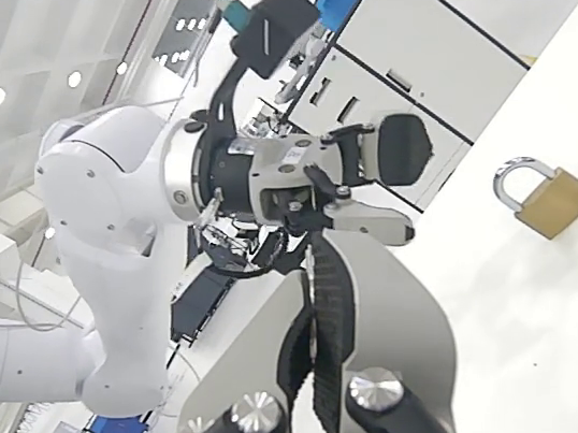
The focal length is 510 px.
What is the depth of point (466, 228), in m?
0.497
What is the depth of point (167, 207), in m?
0.375
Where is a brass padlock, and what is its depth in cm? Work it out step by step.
Location: (558, 200)
Opposite edges: (518, 219), (558, 168)
Apparent size = sqrt((558 - 518)^2 + (219 - 168)^2) = 65 px
Actual size ≈ 4.1 cm
Depth = focal length * actual size / apparent size = 510 * 4.1 / 65 = 32.2 cm
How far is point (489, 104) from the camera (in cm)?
212.0
